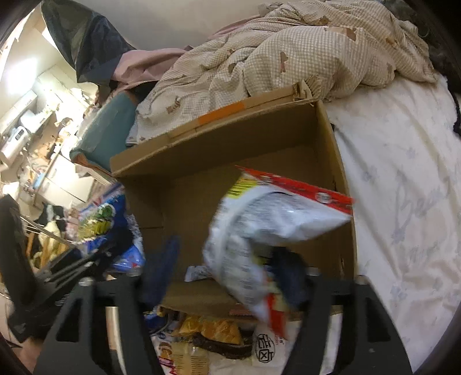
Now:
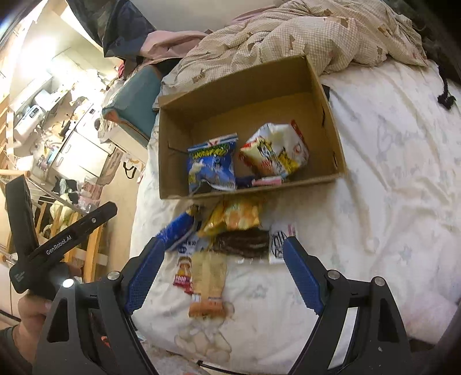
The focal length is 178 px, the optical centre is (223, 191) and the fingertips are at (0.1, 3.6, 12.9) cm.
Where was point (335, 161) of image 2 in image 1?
[342, 264]
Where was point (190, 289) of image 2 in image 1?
[174, 372]
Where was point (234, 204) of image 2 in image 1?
[209, 317]
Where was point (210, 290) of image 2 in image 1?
out of view
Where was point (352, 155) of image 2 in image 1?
[363, 234]
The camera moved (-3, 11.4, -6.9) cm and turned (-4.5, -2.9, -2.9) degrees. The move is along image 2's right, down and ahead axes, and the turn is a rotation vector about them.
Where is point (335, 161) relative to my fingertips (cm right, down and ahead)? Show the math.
In image 1: (342, 264)
Lens distortion: too large to triangulate
Depth by eye ~ 21.3 cm
Right of the camera ~ 15.9 cm
Down from the camera ~ -4.2 cm
Offset = (right, down, depth) - fingertips = (15.9, -4.2, 21.3) - (0.1, 3.6, 12.9) = (15.8, -7.8, 8.4) cm
Between the fingers? no
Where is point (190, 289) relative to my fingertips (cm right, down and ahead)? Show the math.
In image 1: (174, 372)
Lens distortion: too large to triangulate
Depth by eye ~ 26.3 cm
Right of the camera ~ -5.5 cm
Down from the camera ~ 16.3 cm
Offset = (right, down, depth) - fingertips = (-5.5, 16.3, 26.3) - (0.1, 3.6, 12.9) = (-5.6, 12.7, 13.4) cm
Between the fingers? no
